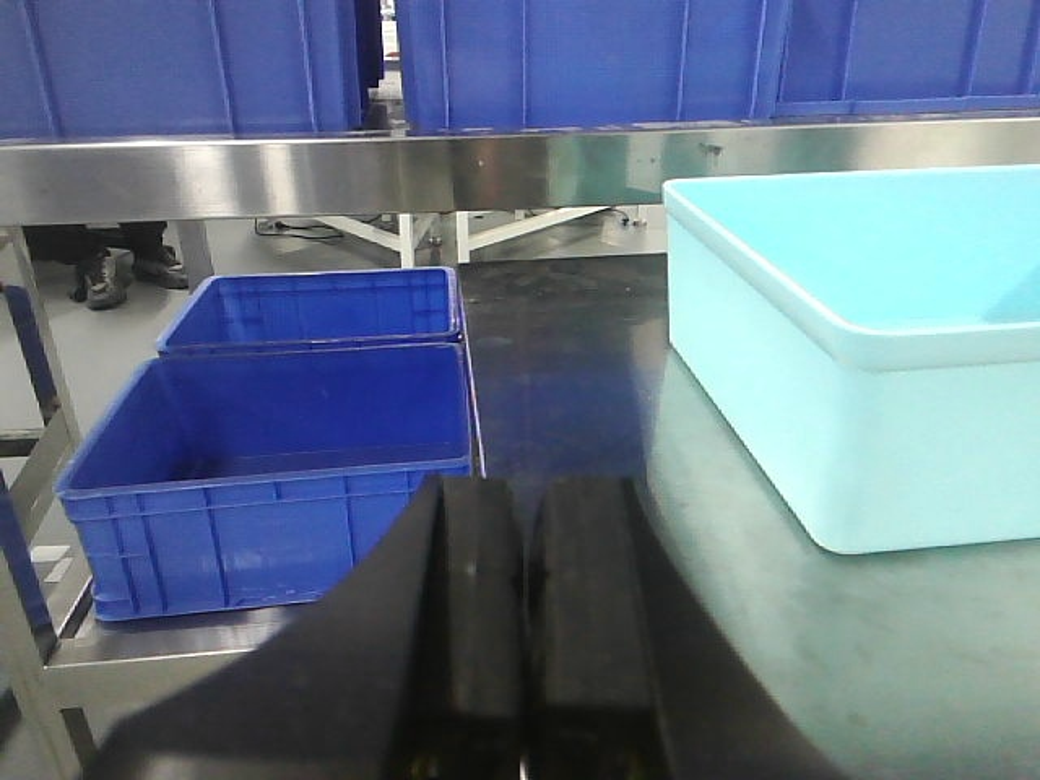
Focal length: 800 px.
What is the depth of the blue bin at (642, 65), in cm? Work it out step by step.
Real size ≈ 31.9 cm
Edge pixels: (402, 65), (779, 65)
Size in the image = 779 - 402 = 377 px
Distance from the camera = focal length × real size / size in the image = 800 × 31.9 / 377 = 67.7 cm
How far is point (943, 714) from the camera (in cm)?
25.2
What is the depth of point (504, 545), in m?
0.10
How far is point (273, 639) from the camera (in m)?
0.08
